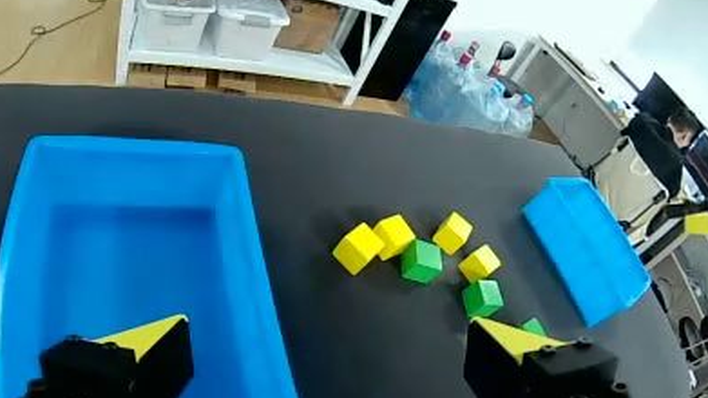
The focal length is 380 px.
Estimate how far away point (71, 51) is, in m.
1.340
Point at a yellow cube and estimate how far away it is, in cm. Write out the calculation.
Pixel: (359, 246)
Opposite edges: (342, 264), (374, 232)
Size in the image = √((374 − 342)² + (264 − 232)²) = 45 px
True size ≈ 4.1 cm
Distance from the camera = focal length × true size ÷ size in the image = 380 × 4.1 ÷ 45 = 34.6 cm
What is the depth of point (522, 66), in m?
2.506
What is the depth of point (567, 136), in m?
2.523
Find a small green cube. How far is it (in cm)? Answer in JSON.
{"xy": [420, 257], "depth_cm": 35.5}
